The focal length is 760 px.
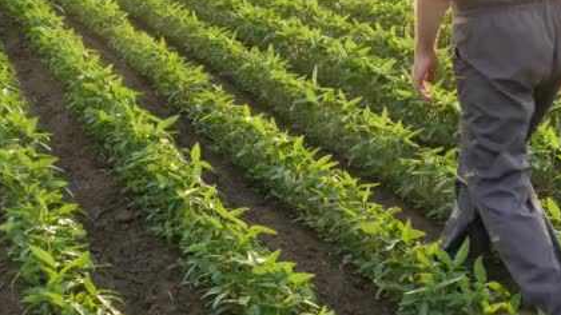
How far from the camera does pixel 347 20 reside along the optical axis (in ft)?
30.3

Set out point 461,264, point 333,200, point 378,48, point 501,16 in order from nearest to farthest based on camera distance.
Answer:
point 501,16
point 461,264
point 333,200
point 378,48

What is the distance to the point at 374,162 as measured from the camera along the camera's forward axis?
4.93m

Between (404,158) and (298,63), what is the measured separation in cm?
287

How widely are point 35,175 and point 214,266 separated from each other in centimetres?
158

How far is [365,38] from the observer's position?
741cm

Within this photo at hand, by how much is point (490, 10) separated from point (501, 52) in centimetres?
17

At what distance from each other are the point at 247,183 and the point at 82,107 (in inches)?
72.3

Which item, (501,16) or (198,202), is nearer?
(501,16)

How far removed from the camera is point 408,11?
29.0 feet

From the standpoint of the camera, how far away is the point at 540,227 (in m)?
3.04

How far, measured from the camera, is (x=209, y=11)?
9.76 meters

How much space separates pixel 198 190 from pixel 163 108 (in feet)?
8.05

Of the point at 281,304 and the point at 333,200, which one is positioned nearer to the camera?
the point at 281,304

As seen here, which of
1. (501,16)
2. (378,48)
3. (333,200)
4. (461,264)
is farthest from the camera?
(378,48)

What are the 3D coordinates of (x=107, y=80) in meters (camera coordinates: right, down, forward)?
(-1.38, -0.61, 6.14)

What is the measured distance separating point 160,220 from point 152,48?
127 inches

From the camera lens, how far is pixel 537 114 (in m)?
3.36

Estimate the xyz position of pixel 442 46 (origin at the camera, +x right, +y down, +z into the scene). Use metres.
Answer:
(1.68, -1.15, 7.89)

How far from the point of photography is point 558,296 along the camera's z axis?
2.93m

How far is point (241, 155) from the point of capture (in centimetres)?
507

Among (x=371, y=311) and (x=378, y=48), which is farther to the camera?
(x=378, y=48)

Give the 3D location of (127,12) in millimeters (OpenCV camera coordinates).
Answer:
(-1919, -1818, 9687)
